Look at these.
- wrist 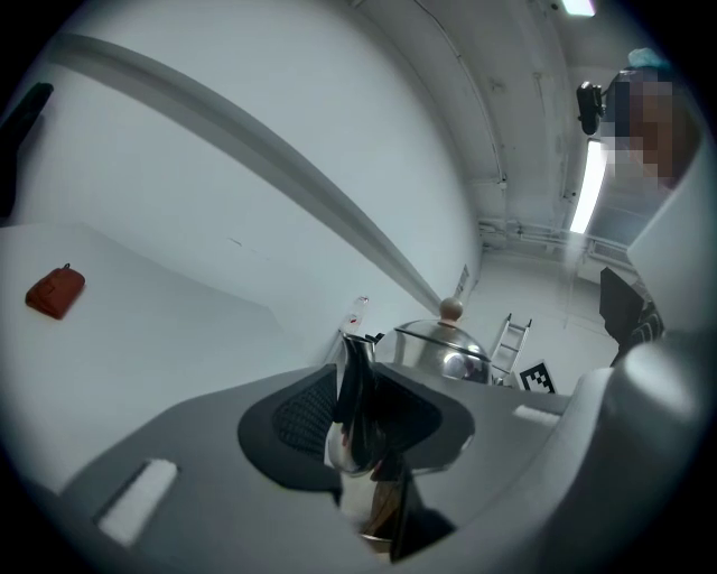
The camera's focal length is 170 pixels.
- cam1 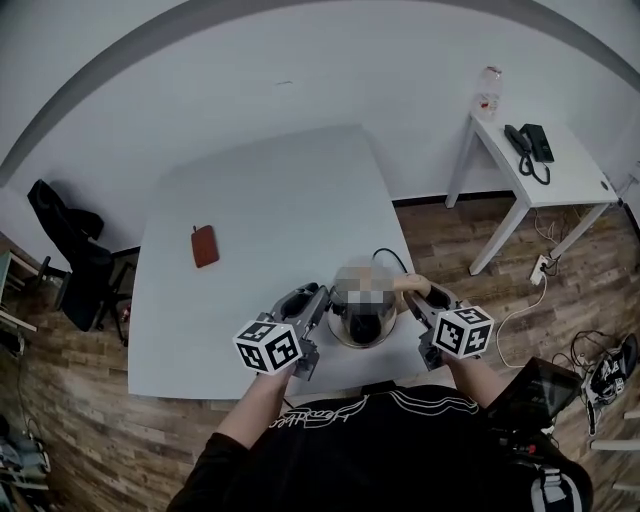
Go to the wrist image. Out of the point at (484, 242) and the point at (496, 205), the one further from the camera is the point at (484, 242).
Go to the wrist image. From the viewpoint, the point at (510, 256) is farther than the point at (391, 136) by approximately 1.56m.
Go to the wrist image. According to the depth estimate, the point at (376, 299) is 1.36m from the camera.
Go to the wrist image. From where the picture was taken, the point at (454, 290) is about 2.08m away.
